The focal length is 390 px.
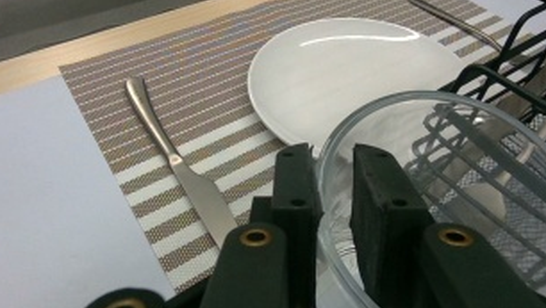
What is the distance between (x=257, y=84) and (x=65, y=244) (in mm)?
182

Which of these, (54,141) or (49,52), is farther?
(49,52)

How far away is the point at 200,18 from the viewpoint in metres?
0.430

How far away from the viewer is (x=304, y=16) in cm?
43.0

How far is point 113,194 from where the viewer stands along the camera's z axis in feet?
0.903

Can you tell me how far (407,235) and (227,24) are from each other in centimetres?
38.5

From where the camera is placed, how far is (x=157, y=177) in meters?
0.284

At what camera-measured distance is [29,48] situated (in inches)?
60.71

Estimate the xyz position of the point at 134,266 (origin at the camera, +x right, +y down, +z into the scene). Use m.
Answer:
(-0.083, 0.068, 0.241)

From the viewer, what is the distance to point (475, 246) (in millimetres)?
67

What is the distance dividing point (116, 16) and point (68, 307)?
5.609 feet

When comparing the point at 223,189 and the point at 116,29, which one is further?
the point at 116,29

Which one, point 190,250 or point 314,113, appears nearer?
point 190,250

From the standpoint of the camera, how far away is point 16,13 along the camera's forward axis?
171.5 centimetres

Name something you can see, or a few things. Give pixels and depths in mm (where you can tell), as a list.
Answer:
- knife [177,171]: 282 mm
- small clear glass bowl [496,196]

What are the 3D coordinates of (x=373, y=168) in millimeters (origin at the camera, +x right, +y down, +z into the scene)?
(25, 4, 94)

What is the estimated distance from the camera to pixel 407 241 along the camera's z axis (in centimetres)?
7.6

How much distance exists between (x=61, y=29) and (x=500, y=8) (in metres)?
1.673
